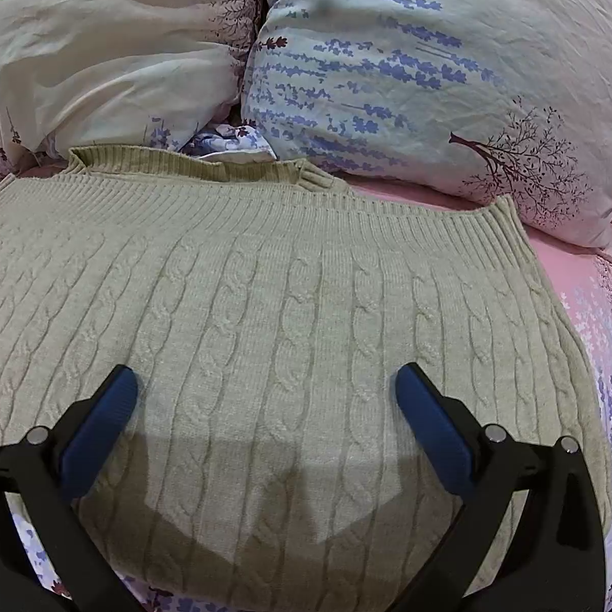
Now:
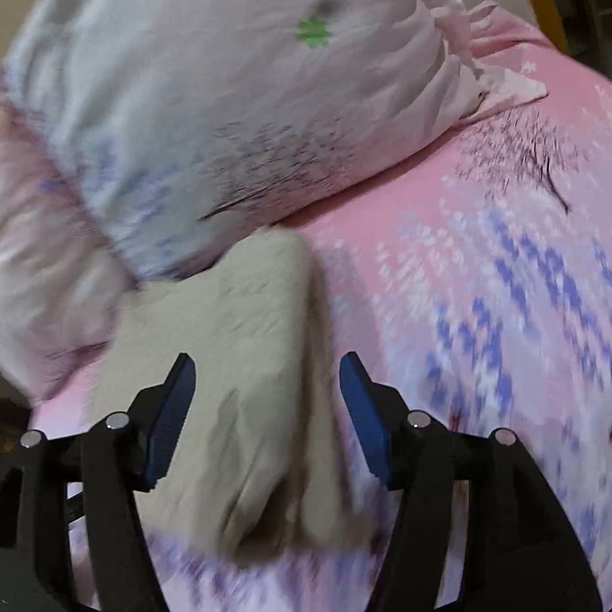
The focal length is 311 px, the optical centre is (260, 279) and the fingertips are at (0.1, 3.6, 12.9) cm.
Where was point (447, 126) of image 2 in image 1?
[594, 246]
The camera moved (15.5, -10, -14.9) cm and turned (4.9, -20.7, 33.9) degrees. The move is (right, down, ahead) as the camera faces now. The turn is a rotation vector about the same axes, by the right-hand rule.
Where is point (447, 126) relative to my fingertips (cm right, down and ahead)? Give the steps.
In image 1: (594, 246)
Lens distortion: too large to triangulate
Depth: about 21.1 cm
Right of the camera: about 16.3 cm
Down from the camera: about -13.3 cm
Offset = (right, down, depth) - fingertips = (16.3, -13.3, 21.1) - (0.1, 3.6, 12.9) = (16.2, -16.9, 8.2) cm
Between the fingers? no
